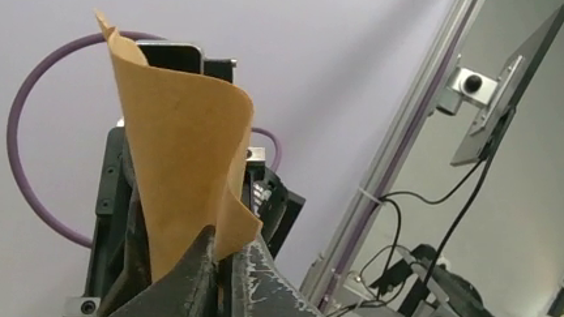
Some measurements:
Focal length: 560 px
> The brown paper filter, left of the hand or right of it? Answer in a sentence.
Horizontally, the brown paper filter is offset from the gripper to the left.
> Where along the depth axis is the brown paper filter, counting from the camera? Give it in m. Answer in a sentence.
The distance between the lens and the brown paper filter is 0.133m.
